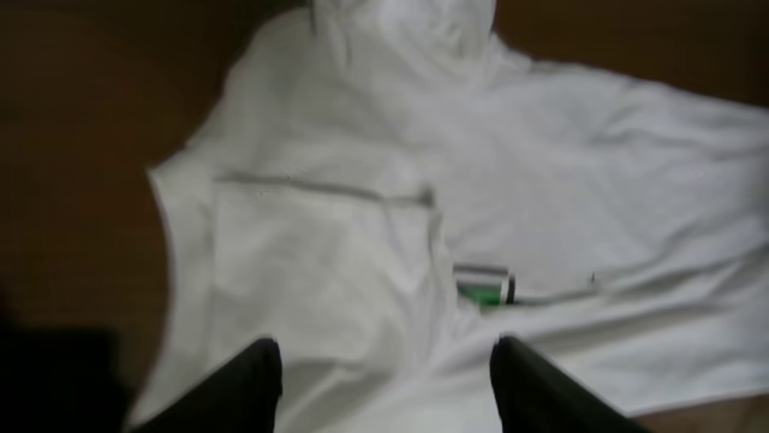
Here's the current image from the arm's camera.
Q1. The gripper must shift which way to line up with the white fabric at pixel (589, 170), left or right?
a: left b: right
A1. b

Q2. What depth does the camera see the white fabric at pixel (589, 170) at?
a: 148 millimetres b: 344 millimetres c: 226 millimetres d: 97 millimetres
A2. b

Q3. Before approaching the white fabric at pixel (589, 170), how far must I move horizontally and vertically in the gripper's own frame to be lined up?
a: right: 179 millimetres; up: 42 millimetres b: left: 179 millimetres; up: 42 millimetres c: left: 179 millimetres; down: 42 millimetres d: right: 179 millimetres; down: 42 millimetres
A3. d

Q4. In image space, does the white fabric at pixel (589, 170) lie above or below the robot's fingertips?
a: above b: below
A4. a

